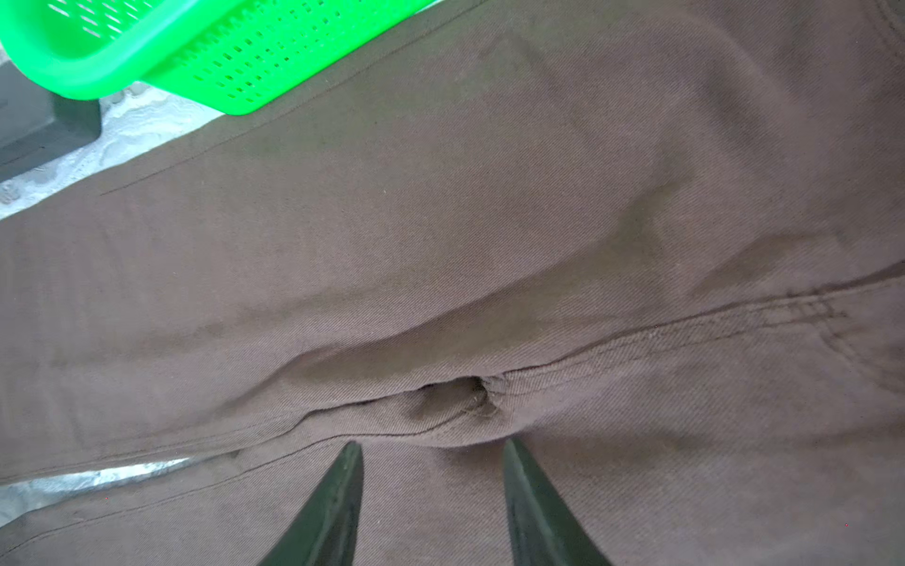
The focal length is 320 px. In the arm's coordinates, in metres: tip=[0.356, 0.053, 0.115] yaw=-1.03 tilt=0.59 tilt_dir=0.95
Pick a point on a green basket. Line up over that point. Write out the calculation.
Green basket: pixel (227, 54)
Going straight down, the gripper lands at: (468, 382)
Offset right in the picture ≈ -0.117 m
Offset up in the picture ≈ 0.166 m
Picture right, in the arm's axes = (cos(yaw), sin(yaw)) = (cos(-1.03), sin(-1.03)) = (0.515, -0.857)
Picture up, in the arm's axes = (-sin(yaw), cos(yaw)) = (0.857, 0.515)
Move = offset right · picture right + offset up · picture up = -0.117 · (0.515, -0.857) + 0.166 · (0.857, 0.515) = (0.082, 0.186) m
Goal = tip + move = (0.356, 0.053) + (0.082, 0.186) = (0.438, 0.239) m
Length of the move = √(0.082² + 0.186²) = 0.203 m
Lined up to begin with (within 0.02 m)? 0.203 ≥ 0.02, so no
